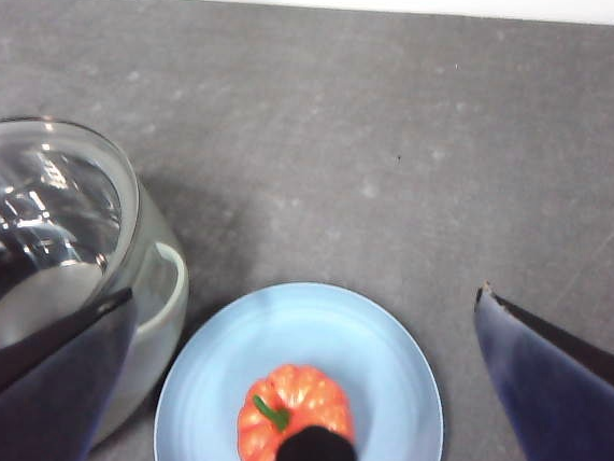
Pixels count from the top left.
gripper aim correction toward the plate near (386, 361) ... Right 6.2 cm, then down 17.4 cm
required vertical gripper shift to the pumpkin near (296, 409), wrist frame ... Down 15.9 cm
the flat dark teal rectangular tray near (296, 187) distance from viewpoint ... No flat dark teal rectangular tray in this image
